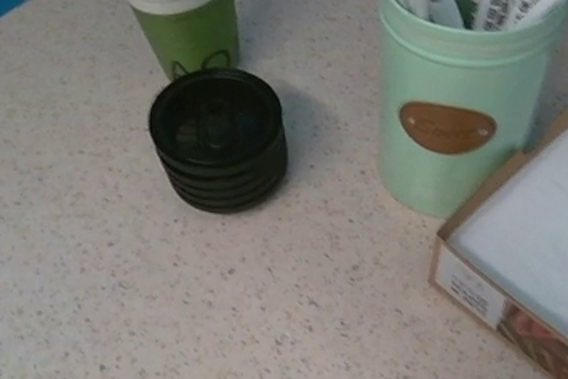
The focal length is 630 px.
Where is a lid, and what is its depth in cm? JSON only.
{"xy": [215, 117], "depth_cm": 44.7}
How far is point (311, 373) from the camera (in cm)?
39.1
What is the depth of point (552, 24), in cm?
33.0
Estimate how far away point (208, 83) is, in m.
0.441
